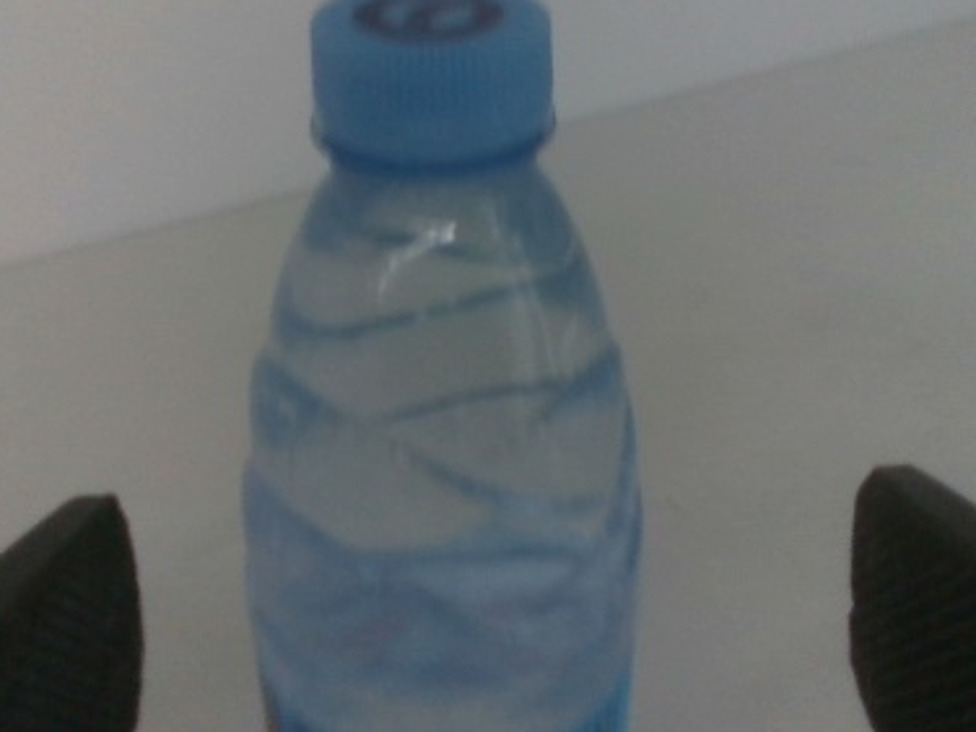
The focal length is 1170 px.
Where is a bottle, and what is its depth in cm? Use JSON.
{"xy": [395, 626], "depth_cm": 27.7}
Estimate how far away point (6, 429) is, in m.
0.341
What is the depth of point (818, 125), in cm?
53.5
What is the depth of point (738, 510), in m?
0.311
